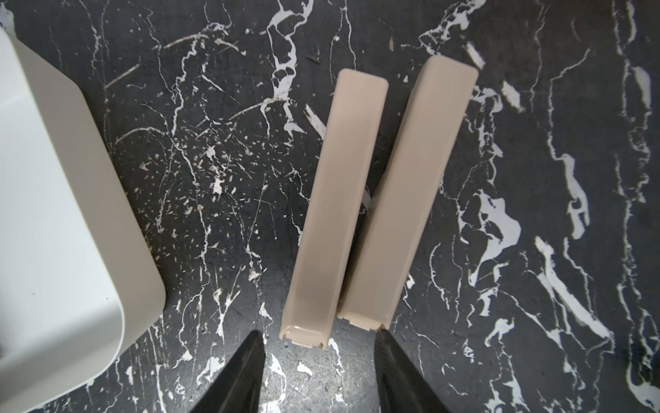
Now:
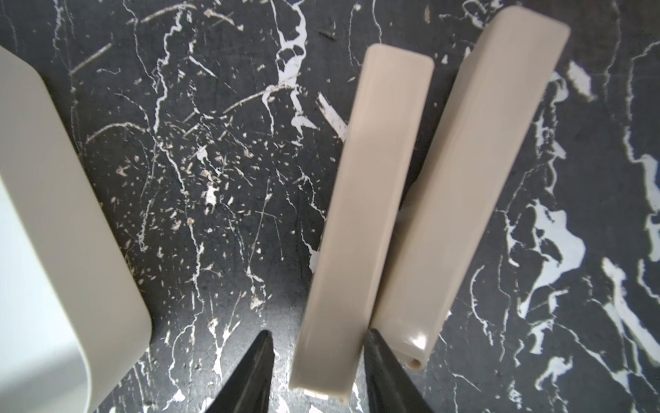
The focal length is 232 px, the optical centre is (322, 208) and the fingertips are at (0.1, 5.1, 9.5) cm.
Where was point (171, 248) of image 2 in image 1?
[183, 229]
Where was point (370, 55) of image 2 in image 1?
[340, 78]
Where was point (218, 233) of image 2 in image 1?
[222, 217]
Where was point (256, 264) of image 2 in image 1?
[254, 243]
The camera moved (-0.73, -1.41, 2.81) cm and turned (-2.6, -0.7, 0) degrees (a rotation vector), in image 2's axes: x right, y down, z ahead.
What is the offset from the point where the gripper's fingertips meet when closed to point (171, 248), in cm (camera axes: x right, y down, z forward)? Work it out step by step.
Match in image 1: (183, 229)
Lens distortion: small
Corrected for the turn = (183, 229) rotated by (2.6, 0.7, 0) degrees = (187, 218)
Parallax in y = 218 - 248 = -30 px
Pixels from centre = 218 - 208 = 10 px
Depth = (focal length * move down - pixels from centre * move ahead) / parallax = (232 * (-1.41) - 10 * 2.81) / (-30) = (-327.12 - 28.1) / (-30) = -355.22 / (-30) = 11.8 cm
Right of the camera = (x - centre x) * depth / focal length = (171 - 322) * 11.8 / 232 = -7.7 cm
Down from the camera = (y - centre y) * depth / focal length = (248 - 208) * 11.8 / 232 = 2.0 cm
From the fingertips = (right, down, depth) - fingertips = (-7.7, 2.0, 11.8) - (0.1, 5.1, 9.5) = (-7.8, -3.1, 2.3) cm
Would closing now pinch that exact spot? no
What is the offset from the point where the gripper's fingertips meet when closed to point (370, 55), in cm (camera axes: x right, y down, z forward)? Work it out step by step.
Match in image 1: (340, 78)
Lens distortion: small
Corrected for the turn = (340, 78) rotated by (2.6, 0.7, 0) degrees = (343, 64)
Parallax in x = 343 - 370 = -27 px
Pixels from centre = 343 - 322 = 21 px
Depth = (focal length * move right - pixels from centre * move ahead) / parallax = (232 * (-0.73) - 21 * 2.81) / (-27) = (-169.36 - 59.01) / (-27) = -228.37 / (-27) = 8.5 cm
Right of the camera ~ 1.7 cm
Down from the camera ~ -5.2 cm
From the fingertips = (right, down, depth) - fingertips = (1.7, -5.2, 8.5) - (0.1, 5.1, 9.5) = (1.6, -10.3, -1.0) cm
Would closing now pinch that exact spot? no
